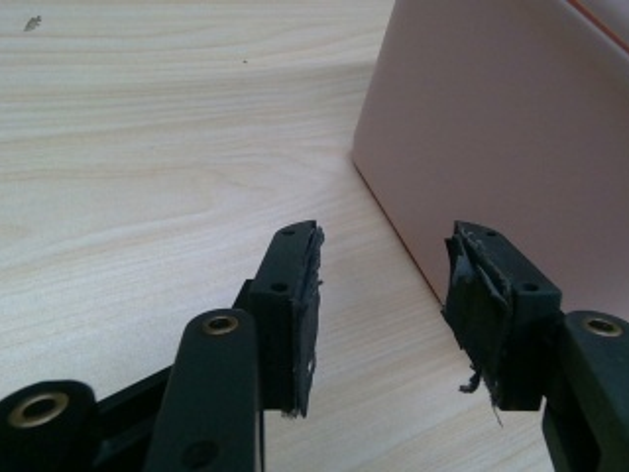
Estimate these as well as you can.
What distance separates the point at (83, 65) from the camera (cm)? 24.3 centimetres
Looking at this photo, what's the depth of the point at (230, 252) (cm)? 19.4 centimetres
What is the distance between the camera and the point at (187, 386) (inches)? 2.3 inches
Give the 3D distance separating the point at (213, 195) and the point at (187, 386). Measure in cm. 15.9 centimetres
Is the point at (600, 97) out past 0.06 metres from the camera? Yes
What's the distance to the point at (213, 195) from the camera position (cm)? 21.0 centimetres
